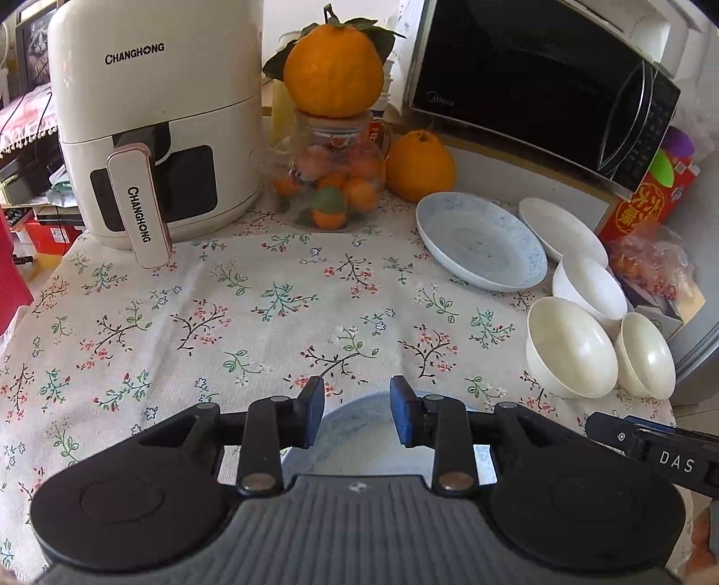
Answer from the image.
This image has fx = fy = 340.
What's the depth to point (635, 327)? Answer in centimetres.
30.3 centimetres

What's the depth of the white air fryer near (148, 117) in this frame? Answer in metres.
0.207 metres

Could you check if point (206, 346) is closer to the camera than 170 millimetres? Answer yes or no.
no

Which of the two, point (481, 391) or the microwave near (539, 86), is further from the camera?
the microwave near (539, 86)

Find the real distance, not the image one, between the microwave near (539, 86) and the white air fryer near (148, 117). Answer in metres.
0.472 metres

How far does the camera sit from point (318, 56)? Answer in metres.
0.227 metres

